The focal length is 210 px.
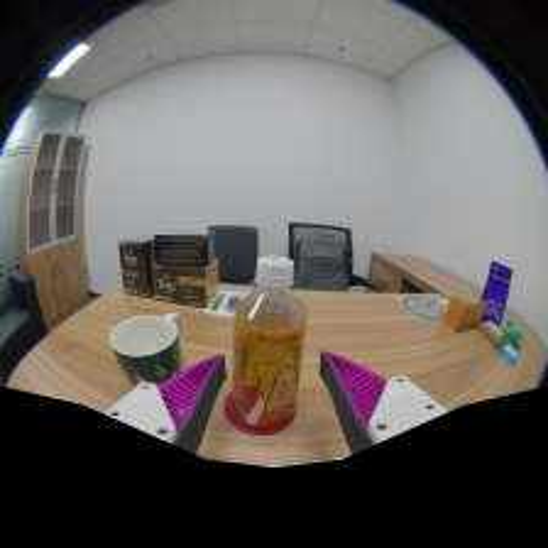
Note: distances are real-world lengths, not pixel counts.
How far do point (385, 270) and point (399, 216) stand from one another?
776 millimetres

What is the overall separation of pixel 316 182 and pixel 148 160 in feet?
4.68

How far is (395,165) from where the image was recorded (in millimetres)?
1491

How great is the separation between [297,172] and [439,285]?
1.25 m

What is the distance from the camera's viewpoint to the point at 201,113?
50.99 inches

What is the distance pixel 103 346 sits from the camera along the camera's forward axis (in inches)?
10.89

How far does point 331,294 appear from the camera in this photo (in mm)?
620

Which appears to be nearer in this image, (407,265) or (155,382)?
(155,382)

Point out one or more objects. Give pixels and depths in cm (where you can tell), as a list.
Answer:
- cabinet (55, 216)
- clear bottle (265, 363)
- white cup (145, 346): 23.9 cm
- wooden table (392, 343): 37.1 cm

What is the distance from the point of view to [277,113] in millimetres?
1342

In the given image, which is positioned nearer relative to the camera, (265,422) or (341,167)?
(265,422)

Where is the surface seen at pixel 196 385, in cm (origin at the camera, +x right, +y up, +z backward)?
(-4.5, -6.4, -10.4)

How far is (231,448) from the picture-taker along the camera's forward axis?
0.16 metres

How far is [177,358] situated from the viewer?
20.9 centimetres

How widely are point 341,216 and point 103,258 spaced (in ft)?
7.34

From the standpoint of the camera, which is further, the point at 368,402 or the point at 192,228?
the point at 192,228

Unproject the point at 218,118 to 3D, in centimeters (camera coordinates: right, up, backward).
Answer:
(-44.9, 122.7, -132.5)

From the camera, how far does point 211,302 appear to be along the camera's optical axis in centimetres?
51.1
